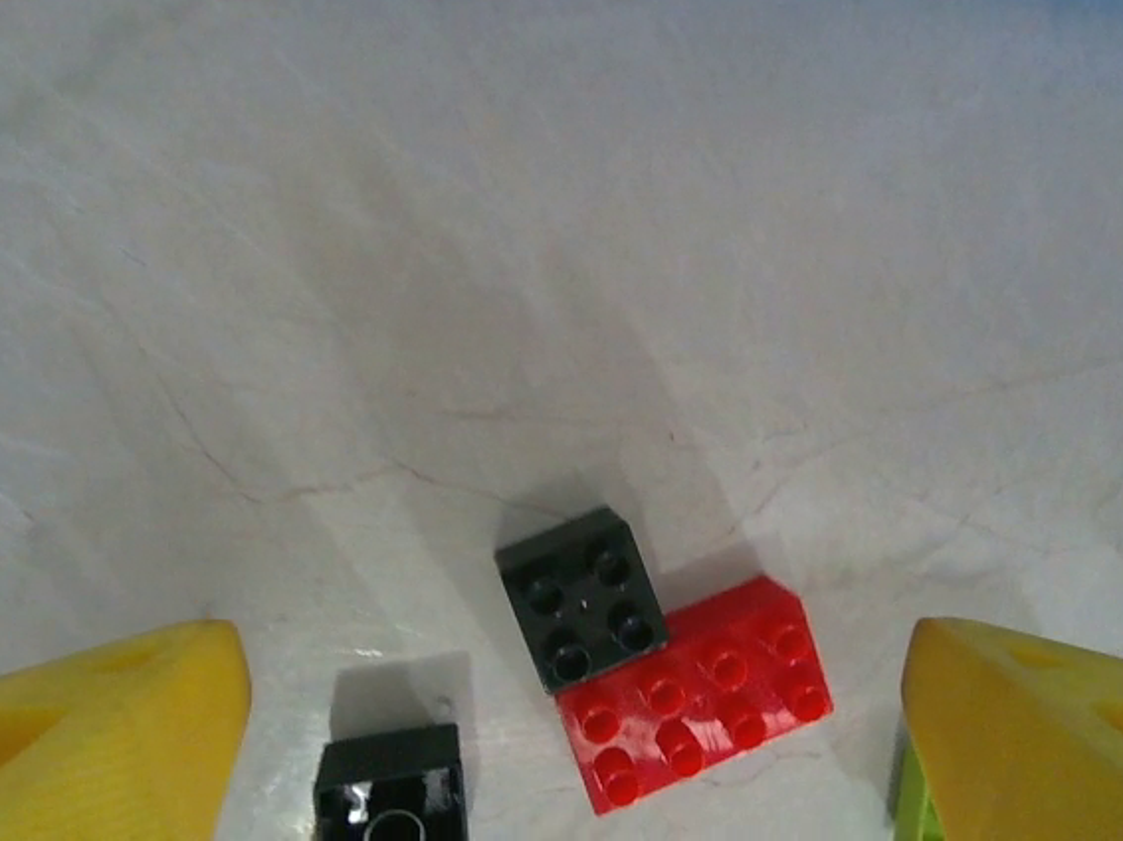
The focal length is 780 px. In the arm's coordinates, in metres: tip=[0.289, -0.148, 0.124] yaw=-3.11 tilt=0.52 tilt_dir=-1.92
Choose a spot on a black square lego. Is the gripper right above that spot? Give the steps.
Black square lego: at (575, 582)
Where the gripper would land: (483, 523)
Error right in the picture ~ 0.020 m
Error up in the picture ~ -0.012 m
Picture right, in the arm's axes = (cos(yaw), sin(yaw)) = (cos(-3.11), sin(-3.11)) = (-1.000, -0.032)
Picture up, in the arm's axes = (-sin(yaw), cos(yaw)) = (0.032, -1.000)
Move = error right * picture right + error up * picture up = 0.020 * (-1.000, -0.032) + (-0.012) * (0.032, -1.000) = (-0.020, 0.011) m
Goal = tip + move = (0.289, -0.148) + (-0.020, 0.011) = (0.269, -0.137) m
Distance to move = sqrt((-0.020)**2 + 0.011**2) = 0.023 m
Lined up (within 0.02 m)? 0.023 >= 0.02, so no
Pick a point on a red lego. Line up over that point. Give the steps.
Red lego: at (733, 681)
Where the gripper would land: (483, 523)
Error right in the picture ~ 0.056 m
Error up in the picture ~ -0.036 m
Picture right, in the arm's axes = (cos(yaw), sin(yaw)) = (cos(-3.11), sin(-3.11)) = (-1.000, -0.032)
Picture up, in the arm's axes = (-sin(yaw), cos(yaw)) = (0.032, -1.000)
Move = error right * picture right + error up * picture up = 0.056 * (-1.000, -0.032) + (-0.036) * (0.032, -1.000) = (-0.057, 0.034) m
Goal = tip + move = (0.289, -0.148) + (-0.057, 0.034) = (0.232, -0.114) m
Distance to move = sqrt((-0.057)**2 + 0.034**2) = 0.066 m
Already lined up (within 0.02 m)? 0.066 >= 0.02, so no
